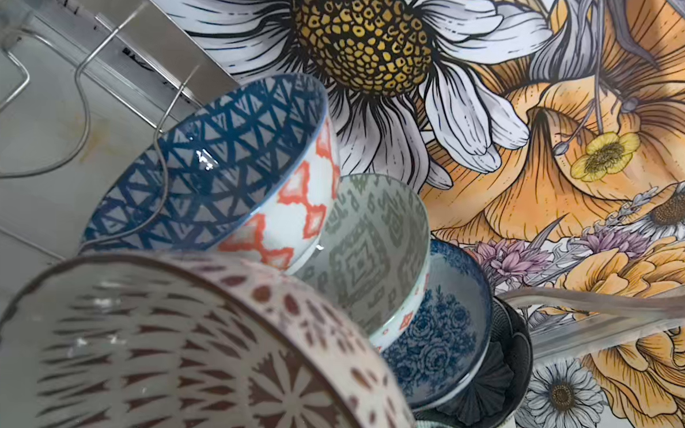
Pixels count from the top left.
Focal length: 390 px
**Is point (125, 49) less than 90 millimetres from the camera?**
no

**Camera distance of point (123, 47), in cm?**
23.3

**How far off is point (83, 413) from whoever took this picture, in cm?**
12.3

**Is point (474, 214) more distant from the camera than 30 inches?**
no

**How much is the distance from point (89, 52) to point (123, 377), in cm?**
17.4

